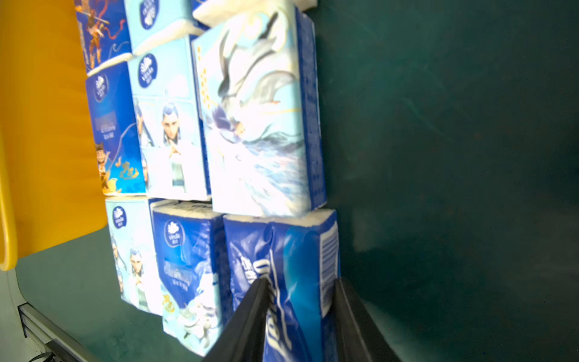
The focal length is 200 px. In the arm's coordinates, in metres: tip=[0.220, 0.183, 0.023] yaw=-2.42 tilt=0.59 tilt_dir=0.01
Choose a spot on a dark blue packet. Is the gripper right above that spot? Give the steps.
Dark blue packet: pixel (300, 266)
Going straight down, the gripper lands at: (293, 294)
Gap right in the image ≈ 0.009 m
Gap up in the image ≈ 0.021 m
Image right, in the arm's axes = (cos(yaw), sin(yaw)) = (cos(-2.42), sin(-2.42)) = (-0.751, -0.661)
Image up, in the arm's axes = (-sin(yaw), cos(yaw)) = (0.661, -0.751)
Move = gap right * image right + gap up * image up = 0.009 * (-0.751, -0.661) + 0.021 * (0.661, -0.751) = (0.007, -0.022) m
Target = tip + move = (0.220, 0.183) + (0.007, -0.022) = (0.227, 0.161) m
Length of the move = sqrt(0.007^2 + (-0.022)^2) = 0.023 m
Lined up (within 0.02 m)? 0.023 >= 0.02, so no
